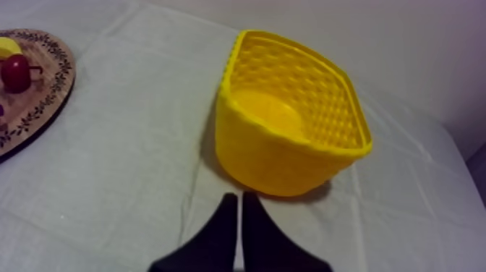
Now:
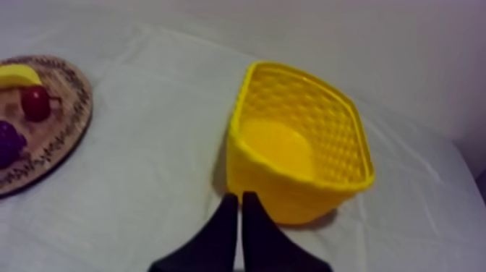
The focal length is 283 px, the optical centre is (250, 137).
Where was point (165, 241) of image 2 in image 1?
[149, 215]
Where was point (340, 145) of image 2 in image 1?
[333, 116]
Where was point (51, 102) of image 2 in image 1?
[32, 72]
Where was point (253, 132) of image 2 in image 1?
[242, 103]
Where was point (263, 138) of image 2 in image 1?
[253, 110]
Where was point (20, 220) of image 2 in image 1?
out of view
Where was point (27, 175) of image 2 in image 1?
[2, 146]
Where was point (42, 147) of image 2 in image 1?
[20, 117]
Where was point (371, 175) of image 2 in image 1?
[368, 143]
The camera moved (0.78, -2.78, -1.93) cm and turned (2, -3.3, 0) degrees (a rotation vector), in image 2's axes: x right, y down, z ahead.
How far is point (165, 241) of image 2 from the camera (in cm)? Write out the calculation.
Match in image 1: (149, 215)
Lens distortion: too large to triangulate
Depth by eye ≈ 28.5 cm
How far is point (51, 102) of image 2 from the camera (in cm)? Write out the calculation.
Match in image 1: (32, 72)
Lens distortion: too large to triangulate
Depth by eye ≈ 34.3 cm
